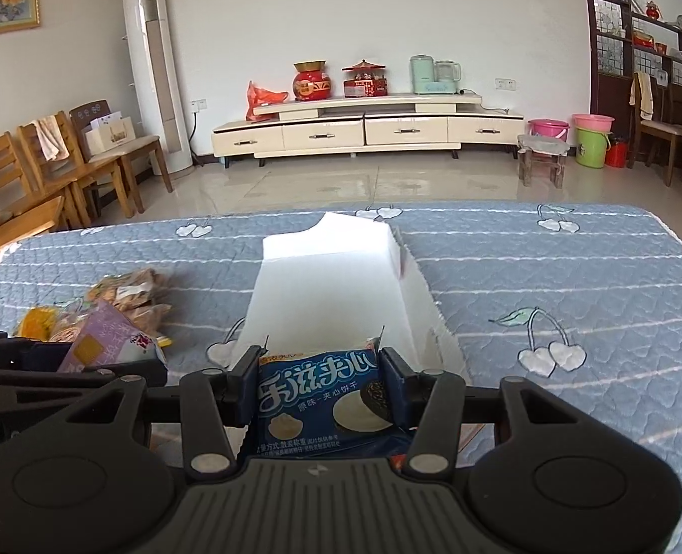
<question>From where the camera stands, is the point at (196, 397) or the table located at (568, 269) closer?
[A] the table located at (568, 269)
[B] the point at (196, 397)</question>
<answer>[B]</answer>
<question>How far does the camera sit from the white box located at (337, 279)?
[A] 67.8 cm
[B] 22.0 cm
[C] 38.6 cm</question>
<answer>[C]</answer>
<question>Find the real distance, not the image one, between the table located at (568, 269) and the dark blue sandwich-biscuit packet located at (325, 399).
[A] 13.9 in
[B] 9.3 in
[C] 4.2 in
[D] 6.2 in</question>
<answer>[A]</answer>
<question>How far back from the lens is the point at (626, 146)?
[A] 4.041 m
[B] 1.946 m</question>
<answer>[B]</answer>
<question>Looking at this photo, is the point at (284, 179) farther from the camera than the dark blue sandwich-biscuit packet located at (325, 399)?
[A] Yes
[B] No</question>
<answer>[A]</answer>
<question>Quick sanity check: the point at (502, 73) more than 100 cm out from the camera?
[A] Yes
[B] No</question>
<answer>[A]</answer>
